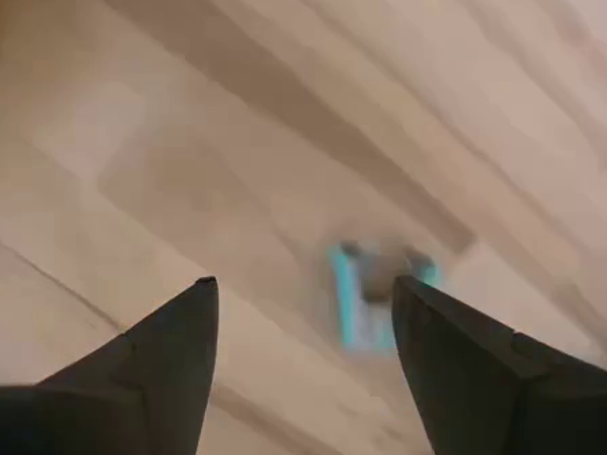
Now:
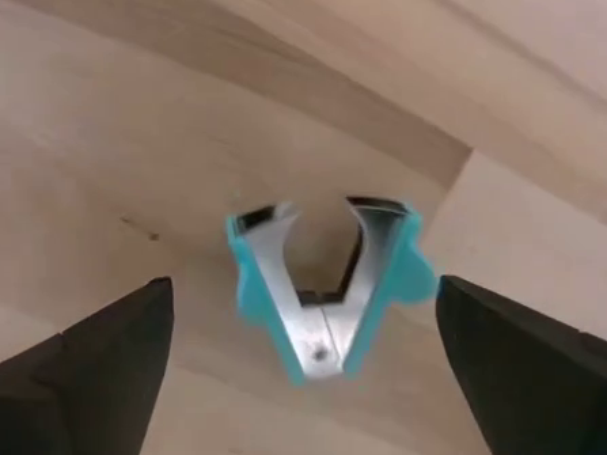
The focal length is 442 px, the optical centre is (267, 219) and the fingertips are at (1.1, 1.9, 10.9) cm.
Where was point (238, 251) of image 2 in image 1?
[338, 263]
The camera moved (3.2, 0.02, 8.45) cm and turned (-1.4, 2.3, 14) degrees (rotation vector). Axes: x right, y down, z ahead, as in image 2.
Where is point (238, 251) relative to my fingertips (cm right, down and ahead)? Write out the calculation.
In image 1: (338, 263)
Lens distortion: small
Without the rotation = (338, 263) rotated by (1.4, -2.3, -14) degrees = (327, 236)
Shift in x = 327 − 238 = 89 px
Pixels from centre = 327 − 267 = 60 px
Depth = (focal length × move right − pixels from centre × move ahead) ÷ shift = (442 × 3.2 − 60 × 8.45) ÷ 89 = (1414.4 − 507) ÷ 89 = 907.4 ÷ 89 = 10.2 cm
Right of the camera = (x − centre x) × depth ÷ focal length = (238 − 267) × 10.2 ÷ 442 = -0.7 cm
Down from the camera = (y − centre y) × depth ÷ focal length = (251 − 219) × 10.2 ÷ 442 = 0.7 cm
Offset = (right, down, depth) − fingertips = (-0.7, 0.7, 10.2) − (1.1, 1.9, 10.9) = (-1.8, -1.2, -0.7) cm
Would the fingertips close on that exact spot? maybe
